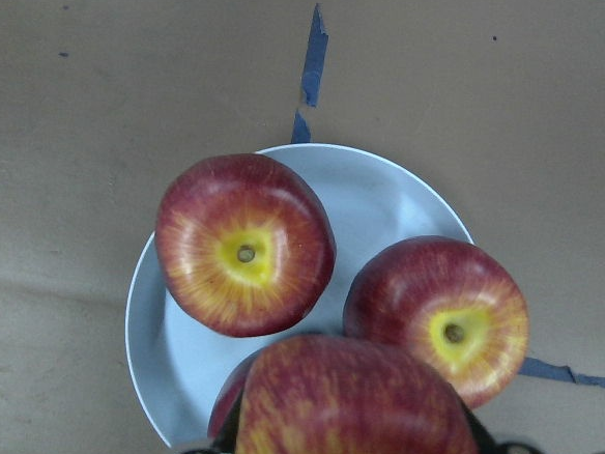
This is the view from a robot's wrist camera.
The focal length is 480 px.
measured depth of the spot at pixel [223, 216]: 18.3 cm
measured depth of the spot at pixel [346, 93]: 25.7 cm
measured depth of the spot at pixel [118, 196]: 25.2 cm
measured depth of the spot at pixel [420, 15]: 25.9 cm
